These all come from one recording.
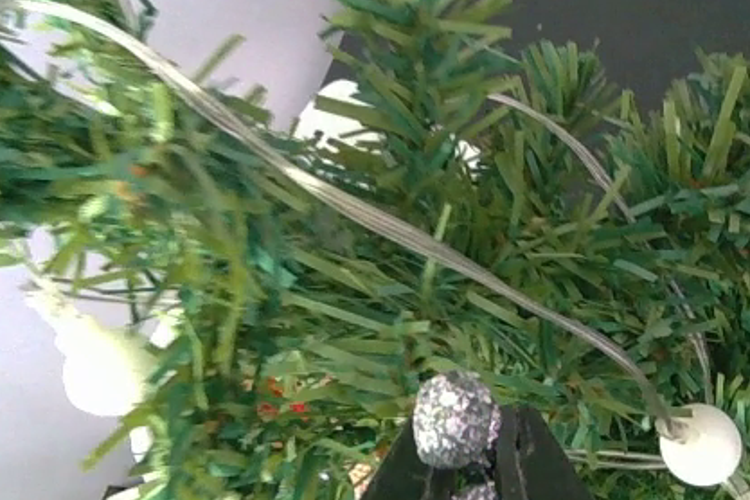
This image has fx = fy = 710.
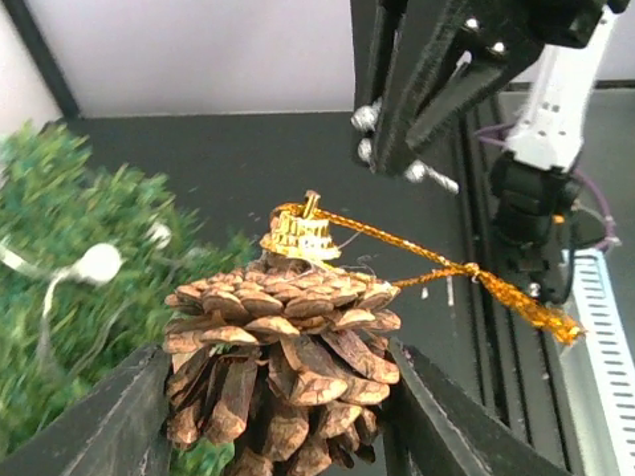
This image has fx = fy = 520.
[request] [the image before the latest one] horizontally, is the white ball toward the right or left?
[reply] right
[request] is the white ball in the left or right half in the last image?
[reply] left
